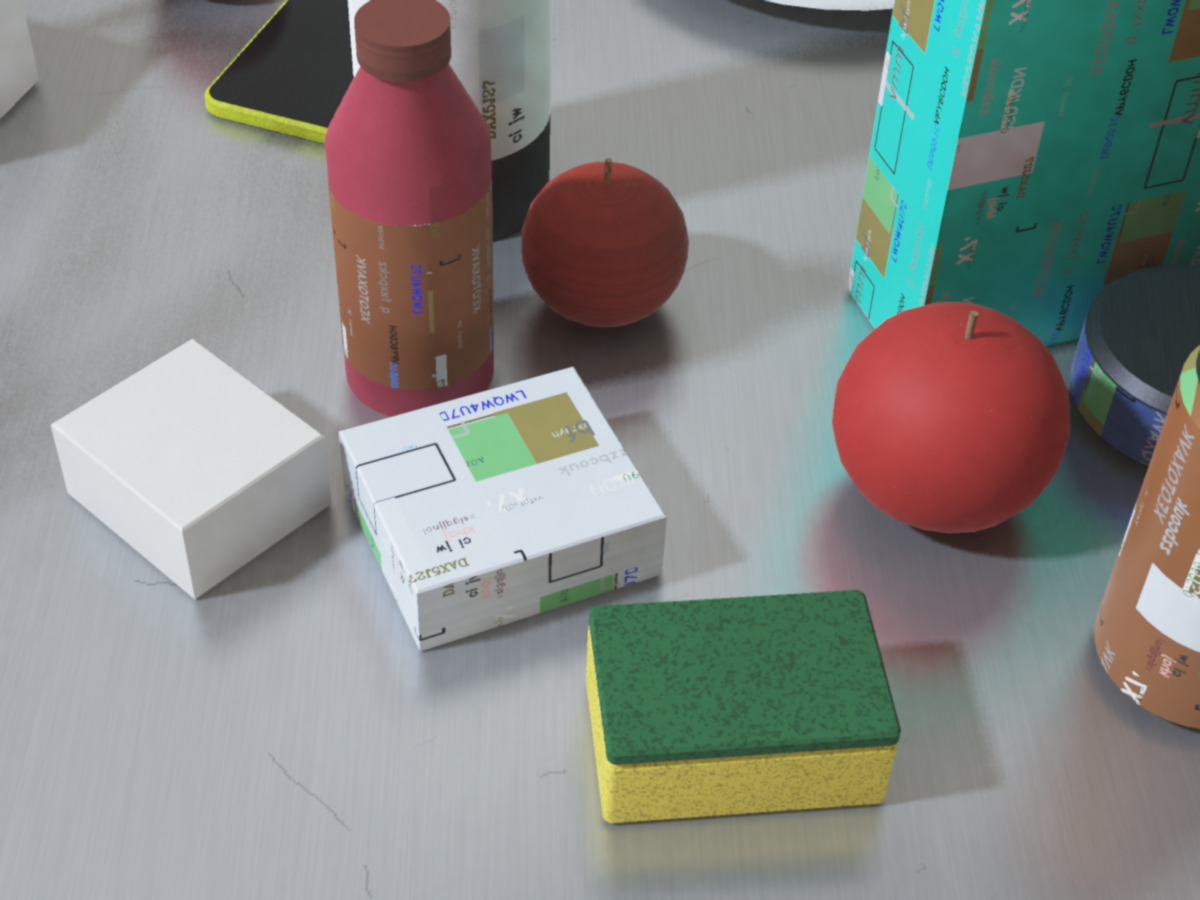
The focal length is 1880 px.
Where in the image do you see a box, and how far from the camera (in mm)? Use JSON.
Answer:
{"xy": [501, 506], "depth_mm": 602}

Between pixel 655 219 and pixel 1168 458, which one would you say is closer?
pixel 1168 458

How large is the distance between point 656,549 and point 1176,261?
23.9cm

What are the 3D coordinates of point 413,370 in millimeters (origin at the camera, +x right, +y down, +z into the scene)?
(-65, -28, 653)

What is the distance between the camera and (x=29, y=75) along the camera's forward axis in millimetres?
798

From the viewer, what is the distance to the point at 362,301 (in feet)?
2.092

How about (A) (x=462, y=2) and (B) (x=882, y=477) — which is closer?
(B) (x=882, y=477)

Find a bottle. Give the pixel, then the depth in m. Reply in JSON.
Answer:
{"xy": [411, 215], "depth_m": 0.605}

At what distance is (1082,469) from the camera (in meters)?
0.664

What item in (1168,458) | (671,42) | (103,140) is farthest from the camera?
(671,42)

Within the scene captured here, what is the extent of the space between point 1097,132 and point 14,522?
15.31 inches

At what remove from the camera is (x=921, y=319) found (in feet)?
2.009

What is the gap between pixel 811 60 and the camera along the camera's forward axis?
83.8cm

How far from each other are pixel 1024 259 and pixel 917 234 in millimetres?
42

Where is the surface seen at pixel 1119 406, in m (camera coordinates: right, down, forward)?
(0.181, -0.015, 0.654)

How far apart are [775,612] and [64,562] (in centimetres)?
23.6

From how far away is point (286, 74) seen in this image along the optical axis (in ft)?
2.637

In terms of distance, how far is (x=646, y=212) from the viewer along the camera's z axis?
2.208ft

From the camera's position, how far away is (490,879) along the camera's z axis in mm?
540
